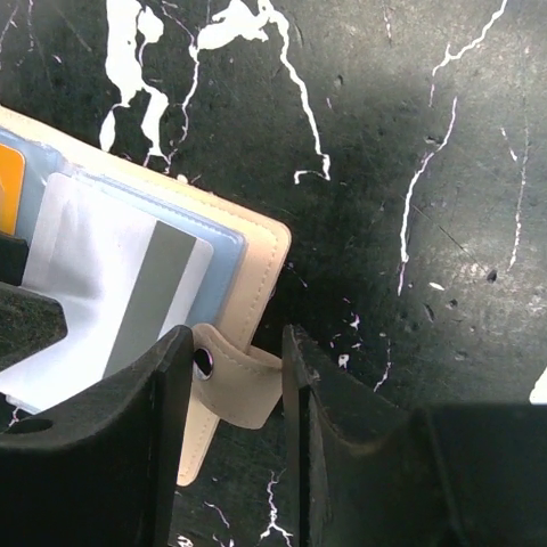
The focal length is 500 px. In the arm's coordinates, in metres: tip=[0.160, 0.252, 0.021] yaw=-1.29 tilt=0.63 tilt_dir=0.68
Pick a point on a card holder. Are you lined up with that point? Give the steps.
Card holder: at (237, 396)
Where the gripper would land if it went straight down: (240, 329)
Gap right in the picture: about 0.000 m
Gap up in the picture: about -0.022 m
Picture right, in the arm's axes = (cos(yaw), sin(yaw)) = (cos(-1.29), sin(-1.29)) = (0.277, -0.961)
Picture up, in the arm's axes = (-sin(yaw), cos(yaw)) = (0.961, 0.277)
Move = gap right * picture right + gap up * picture up = 0.000 * (0.277, -0.961) + (-0.022) * (0.961, 0.277) = (-0.021, -0.006) m
Target = tip + move = (0.160, 0.252) + (-0.021, -0.006) = (0.139, 0.246) m
Length of the move = sqrt((-0.021)^2 + (-0.006)^2) = 0.022 m
Lined up (within 0.02 m)? 0.022 >= 0.02, so no
